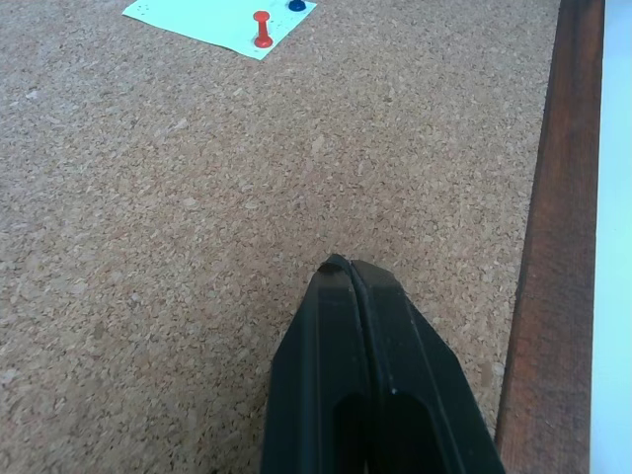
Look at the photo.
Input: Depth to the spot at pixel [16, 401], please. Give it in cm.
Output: 8.8
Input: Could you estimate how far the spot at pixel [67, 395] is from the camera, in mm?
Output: 88
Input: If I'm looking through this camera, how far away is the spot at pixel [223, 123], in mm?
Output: 136
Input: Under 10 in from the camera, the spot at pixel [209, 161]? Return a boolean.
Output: True
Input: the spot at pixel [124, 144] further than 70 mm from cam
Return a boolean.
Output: True
